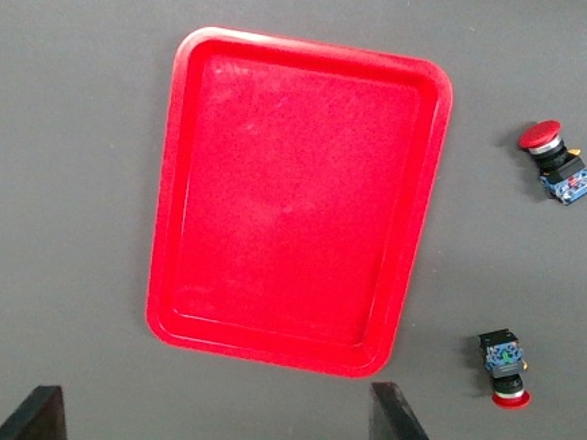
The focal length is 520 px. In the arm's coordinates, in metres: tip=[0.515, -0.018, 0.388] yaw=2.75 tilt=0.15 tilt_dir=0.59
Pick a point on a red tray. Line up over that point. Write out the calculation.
Red tray: pixel (295, 201)
Going straight down, the gripper lands at: (272, 201)
Error right in the image ~ 0.024 m
Error up in the image ~ 0.000 m
Image right, in the arm's axes = (cos(yaw), sin(yaw)) = (cos(2.75), sin(2.75)) = (-0.924, 0.382)
Image up, in the arm's axes = (-sin(yaw), cos(yaw)) = (-0.382, -0.924)
Move = error right * image right + error up * image up = 0.024 * (-0.924, 0.382) + 0.000 * (-0.382, -0.924) = (-0.022, 0.009) m
New position = tip + move = (0.515, -0.018) + (-0.022, 0.009) = (0.493, -0.009) m
Length of the move = sqrt((-0.022)**2 + 0.009**2) = 0.024 m
Lined up before the move (within 0.02 m)? 0.024 >= 0.02, so no
